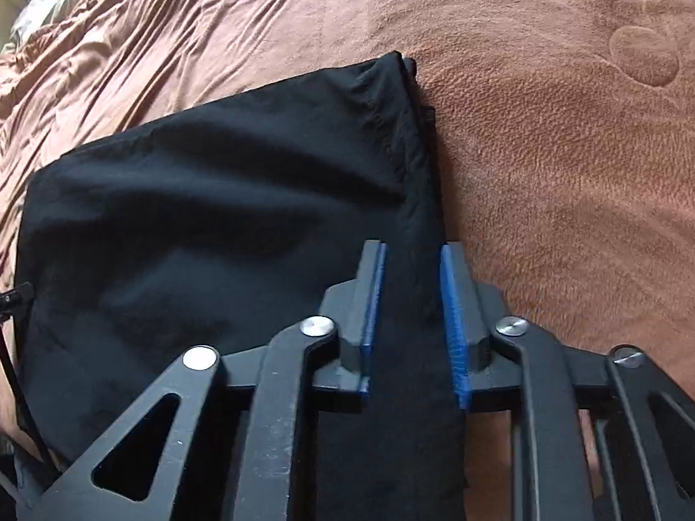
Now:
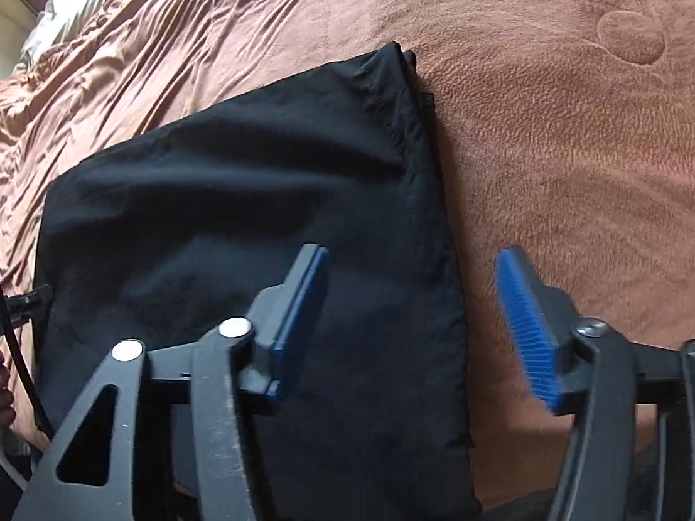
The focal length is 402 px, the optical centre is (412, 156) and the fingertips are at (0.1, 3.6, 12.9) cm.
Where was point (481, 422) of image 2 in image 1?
[474, 458]
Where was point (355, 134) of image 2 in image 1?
[350, 154]
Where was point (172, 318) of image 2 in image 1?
[153, 334]
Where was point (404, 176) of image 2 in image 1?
[403, 206]
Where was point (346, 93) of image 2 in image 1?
[341, 106]
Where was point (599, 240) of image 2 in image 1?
[603, 275]
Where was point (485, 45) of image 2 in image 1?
[491, 55]
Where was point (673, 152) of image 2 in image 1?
[683, 184]
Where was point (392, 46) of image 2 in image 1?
[394, 56]
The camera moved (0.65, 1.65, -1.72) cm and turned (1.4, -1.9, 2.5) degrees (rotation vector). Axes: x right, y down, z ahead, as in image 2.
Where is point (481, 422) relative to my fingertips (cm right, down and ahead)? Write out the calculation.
Same point in image 1: (474, 458)
Lens distortion: too large to triangulate
Estimated depth: about 16.2 cm
Right of the camera: about 3.4 cm
Down from the camera: about 13.0 cm
Offset = (right, down, depth) - fingertips = (3.4, 13.0, 16.2) - (0.1, 3.6, 12.9) = (3.3, 9.4, 3.3) cm
Would closing now pinch that exact spot? no
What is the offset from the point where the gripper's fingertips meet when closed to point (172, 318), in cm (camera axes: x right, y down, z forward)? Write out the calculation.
Same point in image 1: (153, 334)
Lens distortion: too large to triangulate
Estimated depth: about 21.9 cm
Right of the camera: about -16.3 cm
Down from the camera: about 11.0 cm
Offset = (right, down, depth) - fingertips = (-16.3, 11.0, 21.9) - (0.1, 3.6, 12.9) = (-16.4, 7.4, 9.0) cm
Would closing now pinch that exact spot? no
